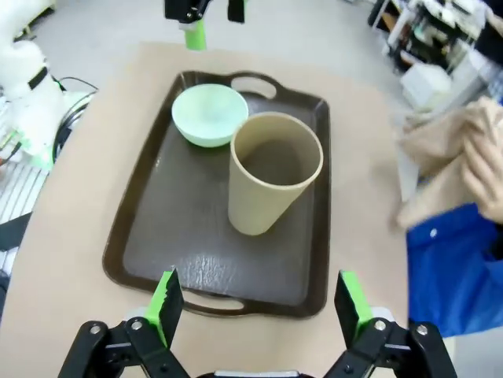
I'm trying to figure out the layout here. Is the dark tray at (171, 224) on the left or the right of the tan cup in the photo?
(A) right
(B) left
B
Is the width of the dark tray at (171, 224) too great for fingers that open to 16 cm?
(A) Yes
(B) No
A
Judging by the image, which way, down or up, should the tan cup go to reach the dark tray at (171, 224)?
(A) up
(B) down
B
